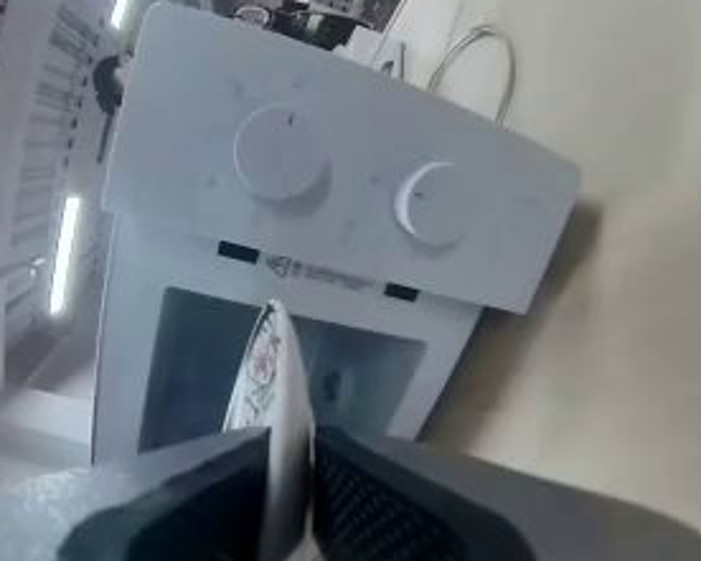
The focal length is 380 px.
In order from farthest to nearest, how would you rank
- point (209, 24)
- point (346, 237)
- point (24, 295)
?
point (24, 295)
point (346, 237)
point (209, 24)

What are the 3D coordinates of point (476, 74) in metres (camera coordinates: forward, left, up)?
(0.347, -0.129, 0.201)

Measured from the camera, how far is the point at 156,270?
0.593 feet

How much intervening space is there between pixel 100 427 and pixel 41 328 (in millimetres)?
4878

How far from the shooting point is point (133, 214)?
146 mm

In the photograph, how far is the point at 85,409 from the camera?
2946mm

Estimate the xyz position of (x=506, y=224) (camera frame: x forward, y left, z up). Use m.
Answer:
(0.188, -0.079, 0.027)

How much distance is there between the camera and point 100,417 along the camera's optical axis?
8.26 inches

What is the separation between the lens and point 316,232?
0.168m

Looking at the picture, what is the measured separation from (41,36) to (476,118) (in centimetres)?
316.3

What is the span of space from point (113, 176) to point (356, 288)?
0.434 ft

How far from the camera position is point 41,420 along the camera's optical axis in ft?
8.550

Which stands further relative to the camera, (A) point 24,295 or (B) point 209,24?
(A) point 24,295

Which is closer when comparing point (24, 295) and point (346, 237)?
point (346, 237)

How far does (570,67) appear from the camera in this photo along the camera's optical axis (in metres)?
0.234

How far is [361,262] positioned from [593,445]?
0.152 meters

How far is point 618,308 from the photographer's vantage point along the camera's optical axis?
18.4 cm

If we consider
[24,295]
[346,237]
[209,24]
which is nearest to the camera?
[209,24]

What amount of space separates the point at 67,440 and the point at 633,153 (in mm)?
3716

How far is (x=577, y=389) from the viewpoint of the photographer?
197 millimetres

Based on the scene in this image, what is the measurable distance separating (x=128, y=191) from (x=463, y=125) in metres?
0.148

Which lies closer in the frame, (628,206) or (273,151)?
(273,151)

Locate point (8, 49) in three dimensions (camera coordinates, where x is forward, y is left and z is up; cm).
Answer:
(177.7, 235.0, 158.3)
